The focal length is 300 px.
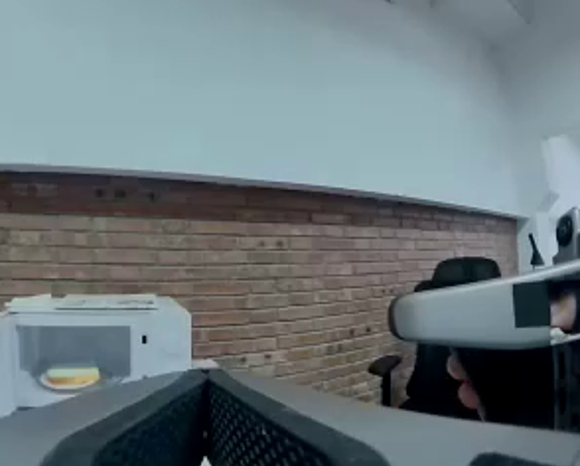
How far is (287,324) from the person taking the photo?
124.6 centimetres

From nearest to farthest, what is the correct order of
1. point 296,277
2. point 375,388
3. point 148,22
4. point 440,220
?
1. point 148,22
2. point 296,277
3. point 375,388
4. point 440,220

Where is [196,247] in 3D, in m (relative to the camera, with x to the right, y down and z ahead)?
(-0.344, 0.057, 1.066)

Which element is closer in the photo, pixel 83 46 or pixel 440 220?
pixel 83 46

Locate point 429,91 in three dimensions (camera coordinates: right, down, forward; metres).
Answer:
(0.896, -0.846, 1.764)

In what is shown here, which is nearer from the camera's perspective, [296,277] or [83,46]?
[83,46]

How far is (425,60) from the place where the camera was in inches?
71.03

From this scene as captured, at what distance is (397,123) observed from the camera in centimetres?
154.9

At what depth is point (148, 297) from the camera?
0.779m

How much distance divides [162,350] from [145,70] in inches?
36.09

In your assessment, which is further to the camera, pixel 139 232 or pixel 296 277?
pixel 296 277

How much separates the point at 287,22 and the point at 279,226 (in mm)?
941

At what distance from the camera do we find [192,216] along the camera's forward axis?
1.067 m

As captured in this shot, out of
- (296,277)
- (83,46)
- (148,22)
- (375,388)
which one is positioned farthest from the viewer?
(375,388)

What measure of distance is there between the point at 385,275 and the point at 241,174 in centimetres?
95.1

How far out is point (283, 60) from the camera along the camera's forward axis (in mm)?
1187

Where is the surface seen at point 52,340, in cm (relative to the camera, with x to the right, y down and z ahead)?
(-68.9, 34.3, 67.8)

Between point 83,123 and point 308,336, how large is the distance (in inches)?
47.82

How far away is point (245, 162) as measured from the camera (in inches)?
41.48

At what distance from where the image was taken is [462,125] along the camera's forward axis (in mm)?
1947

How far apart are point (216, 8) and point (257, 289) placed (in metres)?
1.185

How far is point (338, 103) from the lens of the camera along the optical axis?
1.328 metres

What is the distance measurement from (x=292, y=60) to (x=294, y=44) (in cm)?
9.6
